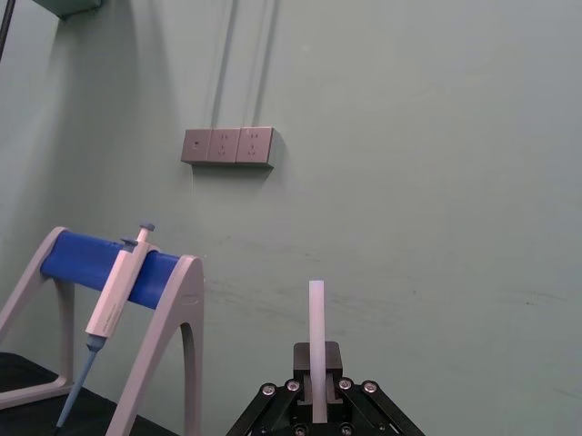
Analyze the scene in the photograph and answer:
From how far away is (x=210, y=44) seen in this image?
992mm

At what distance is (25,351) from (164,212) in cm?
74.6

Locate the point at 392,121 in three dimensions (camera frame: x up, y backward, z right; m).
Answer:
(0.212, -0.738, 0.202)

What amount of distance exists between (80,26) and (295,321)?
1324 mm

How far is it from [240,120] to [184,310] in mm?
604

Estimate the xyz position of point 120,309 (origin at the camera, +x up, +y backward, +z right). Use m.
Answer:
(-0.103, -0.430, -0.210)

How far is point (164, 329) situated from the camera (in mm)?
404

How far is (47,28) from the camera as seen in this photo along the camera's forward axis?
54.77 inches

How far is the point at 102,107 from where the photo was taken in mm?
1168

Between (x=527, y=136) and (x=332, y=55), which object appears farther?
(x=332, y=55)

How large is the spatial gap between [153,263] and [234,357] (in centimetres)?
44.9

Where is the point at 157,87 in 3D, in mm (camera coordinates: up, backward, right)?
(407, -1063, -408)

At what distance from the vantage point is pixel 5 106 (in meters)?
1.448

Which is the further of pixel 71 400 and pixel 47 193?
pixel 47 193

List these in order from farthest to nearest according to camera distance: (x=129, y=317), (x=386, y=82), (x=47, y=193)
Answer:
1. (x=47, y=193)
2. (x=129, y=317)
3. (x=386, y=82)

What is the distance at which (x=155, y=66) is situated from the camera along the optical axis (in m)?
1.082

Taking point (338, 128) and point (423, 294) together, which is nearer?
point (423, 294)

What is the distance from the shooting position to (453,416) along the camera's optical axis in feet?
2.021

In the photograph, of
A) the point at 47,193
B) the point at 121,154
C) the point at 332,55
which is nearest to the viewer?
the point at 332,55

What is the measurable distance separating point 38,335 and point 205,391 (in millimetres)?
718

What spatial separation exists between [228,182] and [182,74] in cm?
38.2

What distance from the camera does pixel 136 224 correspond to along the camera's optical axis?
40.16 inches

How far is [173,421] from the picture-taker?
86.7 centimetres
